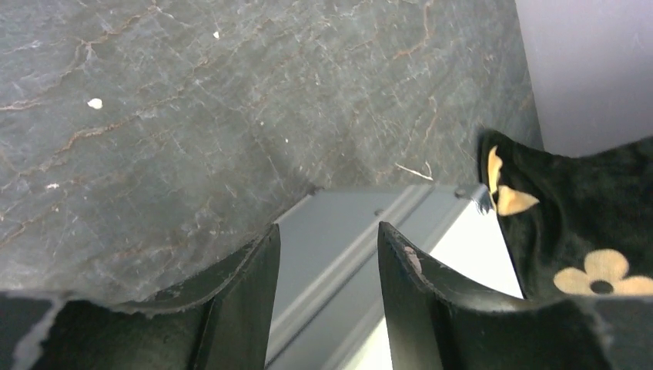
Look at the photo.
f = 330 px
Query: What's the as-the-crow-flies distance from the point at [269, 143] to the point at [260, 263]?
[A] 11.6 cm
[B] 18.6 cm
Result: B
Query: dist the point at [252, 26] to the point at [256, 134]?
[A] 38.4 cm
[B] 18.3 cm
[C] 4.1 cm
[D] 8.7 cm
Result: D
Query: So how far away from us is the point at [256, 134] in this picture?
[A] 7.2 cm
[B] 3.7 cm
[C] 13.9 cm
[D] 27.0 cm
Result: D
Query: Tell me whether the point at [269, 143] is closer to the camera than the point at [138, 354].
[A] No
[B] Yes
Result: A
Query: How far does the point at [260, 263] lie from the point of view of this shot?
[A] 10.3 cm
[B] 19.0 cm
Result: A
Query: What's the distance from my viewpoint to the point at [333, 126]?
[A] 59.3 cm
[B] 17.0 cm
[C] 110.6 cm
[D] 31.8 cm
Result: D
